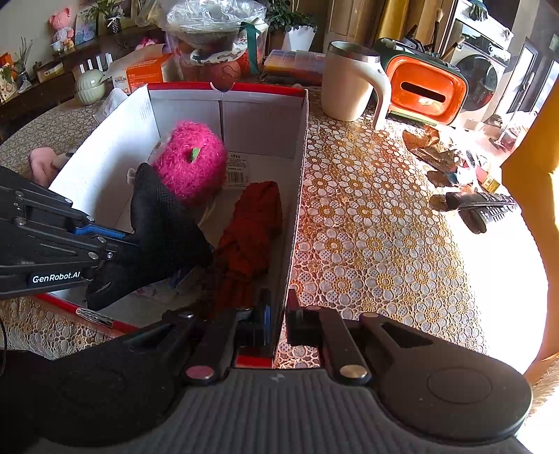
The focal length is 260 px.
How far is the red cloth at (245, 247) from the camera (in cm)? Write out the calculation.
Real span ≈ 4.4 cm
Edges: (220, 239), (269, 256)
Span in the image = √((269 - 220)² + (256 - 239)²) = 52 px
Depth = focal length · real span / span in the image = 260 · 4.4 / 52 = 22.0 cm
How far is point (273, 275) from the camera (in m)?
0.218
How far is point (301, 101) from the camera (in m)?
0.265
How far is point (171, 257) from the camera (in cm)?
19.2
